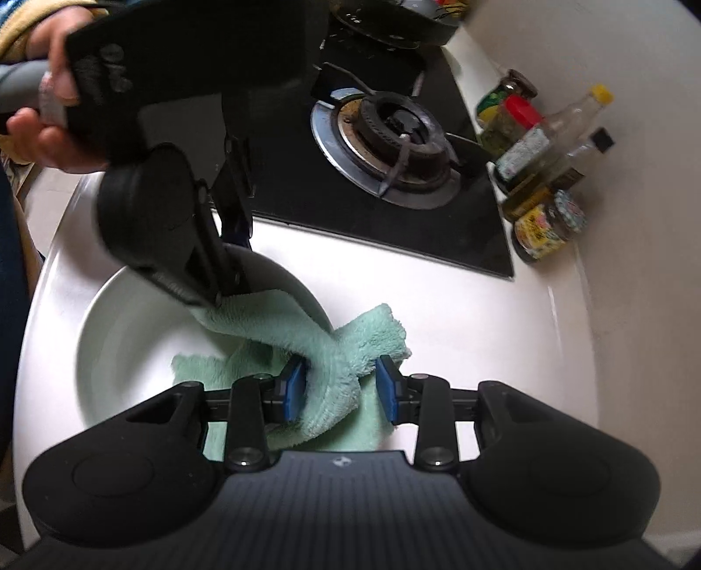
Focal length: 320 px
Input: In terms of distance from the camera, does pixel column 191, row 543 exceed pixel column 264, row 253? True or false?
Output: false
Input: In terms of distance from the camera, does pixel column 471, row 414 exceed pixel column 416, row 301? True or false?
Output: false
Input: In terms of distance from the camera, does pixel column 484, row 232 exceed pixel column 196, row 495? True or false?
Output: true
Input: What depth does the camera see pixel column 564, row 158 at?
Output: Estimated at 13.2 inches.
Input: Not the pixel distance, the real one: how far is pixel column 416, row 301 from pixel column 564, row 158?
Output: It's about 11.4 inches.
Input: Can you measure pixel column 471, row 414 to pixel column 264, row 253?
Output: About 9.3 inches, straight-line.
